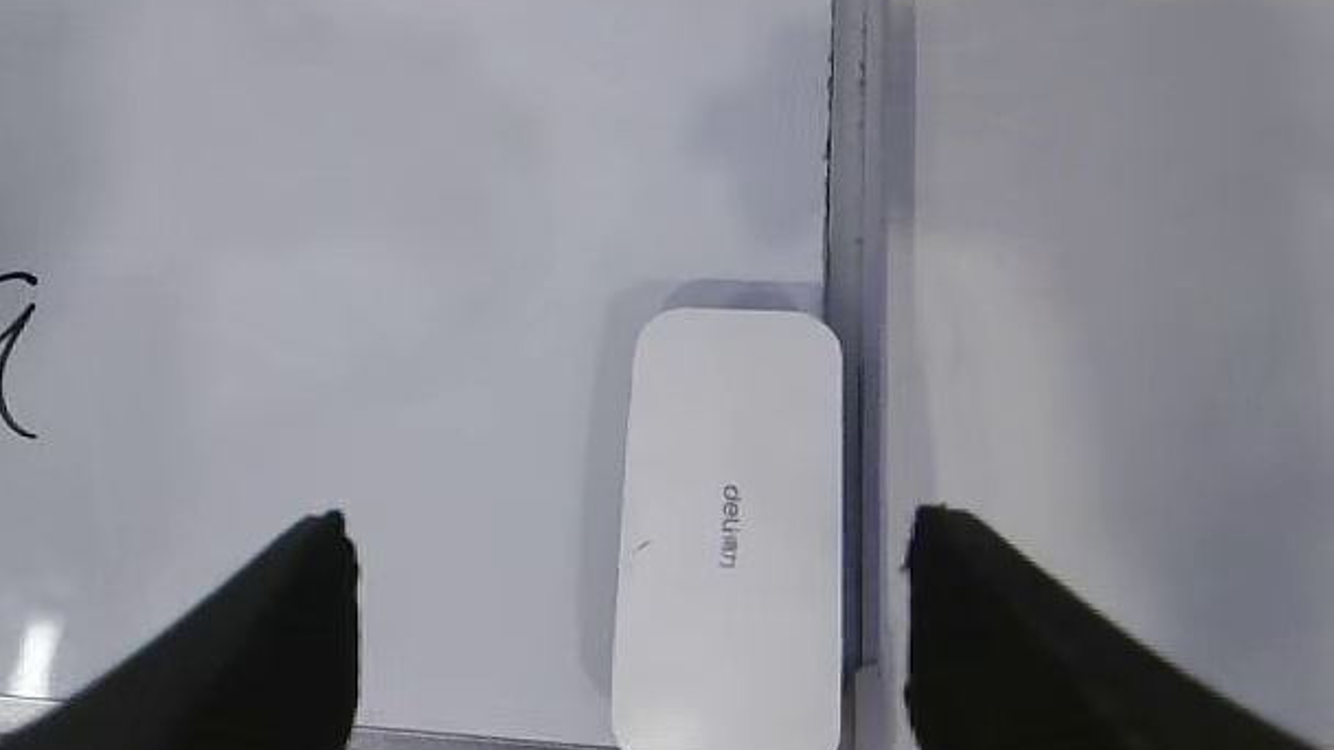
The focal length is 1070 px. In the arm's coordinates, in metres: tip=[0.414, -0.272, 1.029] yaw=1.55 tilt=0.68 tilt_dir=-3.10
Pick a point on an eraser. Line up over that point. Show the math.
Eraser: pixel (727, 544)
Where the gripper would land: (647, 609)
Offset right in the image ≈ 0.023 m
Offset up in the image ≈ 0.017 m
Image right, in the arm's axes = (cos(yaw), sin(yaw)) = (cos(1.55), sin(1.55)) = (0.021, 1.000)
Image up, in the arm's axes = (-sin(yaw), cos(yaw)) = (-1.000, 0.021)
Move = offset right · image right + offset up · image up = 0.023 · (0.021, 1.000) + 0.017 · (-1.000, 0.021) = (-0.017, 0.023) m
Target = tip + move = (0.414, -0.272) + (-0.017, 0.023) = (0.397, -0.249) m
Distance to move = √((-0.017)² + 0.023²) = 0.029 m
Lined up already (within 0.02 m)? 0.029 ≥ 0.02, so no
